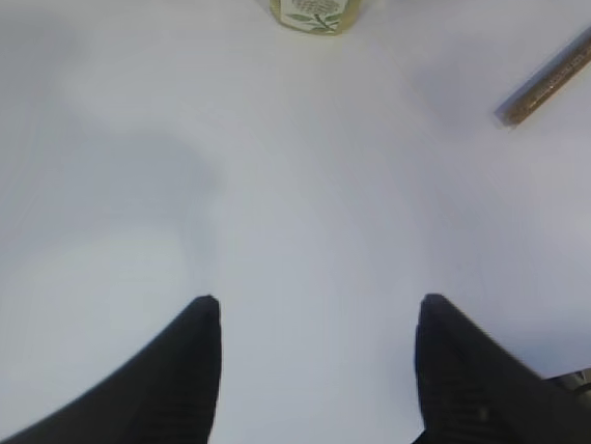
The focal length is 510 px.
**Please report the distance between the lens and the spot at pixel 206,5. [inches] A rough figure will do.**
13

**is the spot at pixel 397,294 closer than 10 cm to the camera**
No

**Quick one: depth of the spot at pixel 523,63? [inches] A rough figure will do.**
14

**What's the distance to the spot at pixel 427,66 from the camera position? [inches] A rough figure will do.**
14

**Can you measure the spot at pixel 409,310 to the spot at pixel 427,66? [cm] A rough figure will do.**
17

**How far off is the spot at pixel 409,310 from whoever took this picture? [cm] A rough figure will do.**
34

